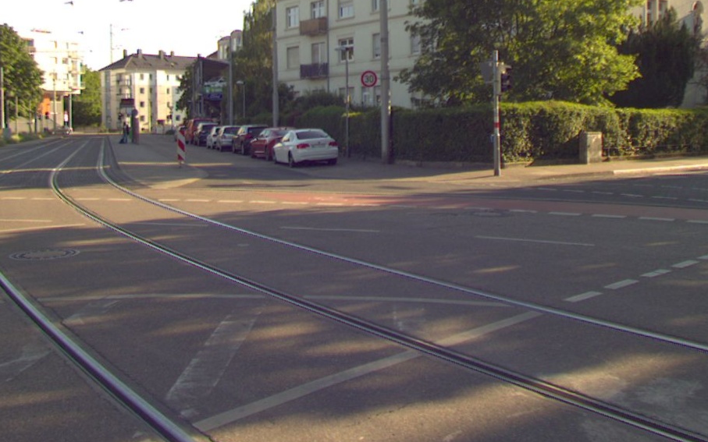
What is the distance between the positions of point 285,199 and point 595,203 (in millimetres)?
5968

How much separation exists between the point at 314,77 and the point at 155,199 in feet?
162

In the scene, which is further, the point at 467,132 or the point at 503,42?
the point at 503,42

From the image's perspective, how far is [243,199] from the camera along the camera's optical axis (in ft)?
52.0

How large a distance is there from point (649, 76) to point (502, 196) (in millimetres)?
25252

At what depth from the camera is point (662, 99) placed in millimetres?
38802

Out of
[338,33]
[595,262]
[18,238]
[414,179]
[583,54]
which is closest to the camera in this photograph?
[595,262]

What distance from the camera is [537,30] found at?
28.2 meters

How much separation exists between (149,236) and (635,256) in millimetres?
6064

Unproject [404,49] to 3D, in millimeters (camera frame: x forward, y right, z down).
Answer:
(56158, 3693, -12160)

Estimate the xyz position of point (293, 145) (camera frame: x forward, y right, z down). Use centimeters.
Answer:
(2864, -224, -273)

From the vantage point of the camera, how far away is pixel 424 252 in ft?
29.9

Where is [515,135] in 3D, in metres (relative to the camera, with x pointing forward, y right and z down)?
(24.54, 5.05, -2.63)

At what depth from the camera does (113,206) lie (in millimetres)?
14654

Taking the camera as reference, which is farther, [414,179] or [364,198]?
[414,179]

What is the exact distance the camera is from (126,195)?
56.6 ft

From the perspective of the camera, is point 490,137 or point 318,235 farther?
point 490,137

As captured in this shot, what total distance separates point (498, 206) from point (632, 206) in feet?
7.82

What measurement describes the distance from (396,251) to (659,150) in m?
23.5

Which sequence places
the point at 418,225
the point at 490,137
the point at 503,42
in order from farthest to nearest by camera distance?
the point at 503,42
the point at 490,137
the point at 418,225

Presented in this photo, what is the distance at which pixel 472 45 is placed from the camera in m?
28.6

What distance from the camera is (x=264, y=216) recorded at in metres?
12.9

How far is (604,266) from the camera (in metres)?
8.19
